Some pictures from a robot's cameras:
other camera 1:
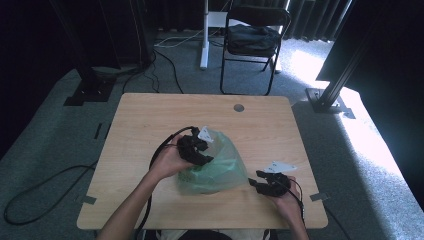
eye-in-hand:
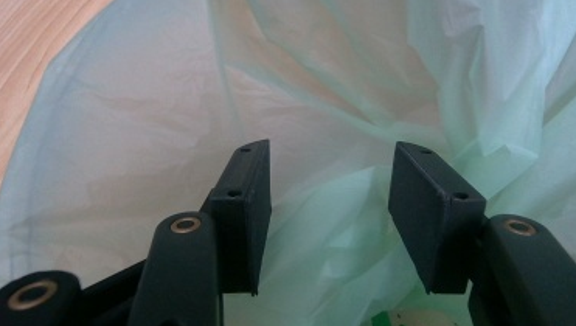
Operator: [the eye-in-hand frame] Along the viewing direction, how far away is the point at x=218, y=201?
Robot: 3 inches.
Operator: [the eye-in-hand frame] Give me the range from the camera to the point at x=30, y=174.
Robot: 10 inches.
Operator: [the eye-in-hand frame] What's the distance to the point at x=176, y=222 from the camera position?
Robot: 3 inches.
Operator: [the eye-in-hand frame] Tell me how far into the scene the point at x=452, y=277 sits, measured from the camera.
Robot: 3 inches.
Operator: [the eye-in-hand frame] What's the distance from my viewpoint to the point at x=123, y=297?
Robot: 3 inches.
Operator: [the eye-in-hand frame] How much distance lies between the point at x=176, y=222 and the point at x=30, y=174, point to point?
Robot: 10 inches.
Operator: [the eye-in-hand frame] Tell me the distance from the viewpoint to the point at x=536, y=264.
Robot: 2 inches.
